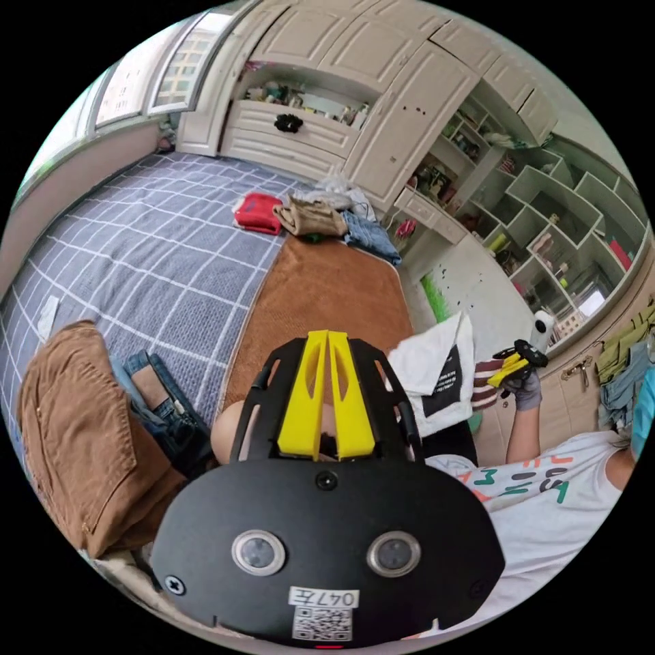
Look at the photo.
### The spot at pixel (244,254) nearer to the lens than the spot at pixel (258,326)? Answer yes or no.
no

### From where this photo was taken, how far away is the spot at pixel (174,246)?
78.7 cm

### What is the depth value of the spot at pixel (164,396)?
43.4 cm

### I'd like the distance from the camera to the spot at pixel (444,188).
232.0 cm

### At what distance from the camera does the spot at pixel (182,286) appear?
70.4 cm

### How far away does the spot at pixel (484,217) sit from the point where this was shot?
225.8 cm

